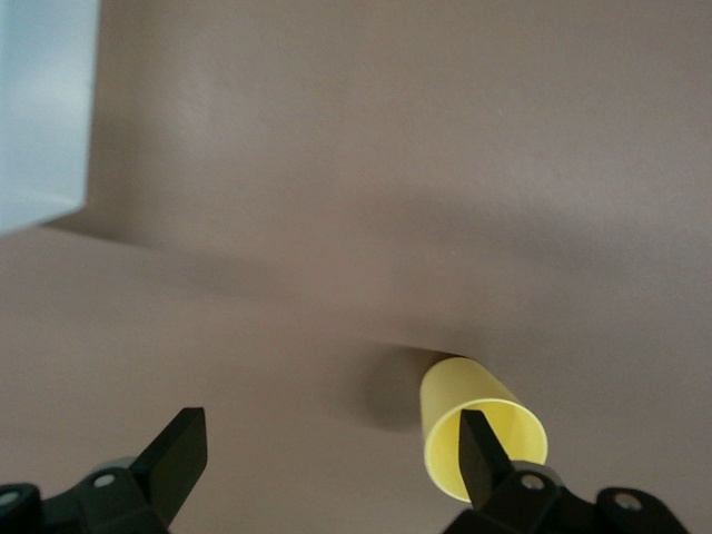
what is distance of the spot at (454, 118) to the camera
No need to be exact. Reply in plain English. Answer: About 30 centimeters from the camera.
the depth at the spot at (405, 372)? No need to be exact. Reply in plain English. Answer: The spot at (405, 372) sits about 34 centimeters away.
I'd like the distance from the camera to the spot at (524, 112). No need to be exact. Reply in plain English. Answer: Roughly 29 centimeters from the viewpoint.
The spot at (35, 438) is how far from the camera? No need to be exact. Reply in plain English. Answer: Around 35 centimeters.
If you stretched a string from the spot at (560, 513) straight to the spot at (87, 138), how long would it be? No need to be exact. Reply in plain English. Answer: 34 centimeters
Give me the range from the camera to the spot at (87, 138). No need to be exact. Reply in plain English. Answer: Maybe 29 centimeters.
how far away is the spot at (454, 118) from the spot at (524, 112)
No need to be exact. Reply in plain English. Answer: Somewhere around 5 centimeters.
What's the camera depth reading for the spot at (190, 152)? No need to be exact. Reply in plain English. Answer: Maybe 30 centimeters.
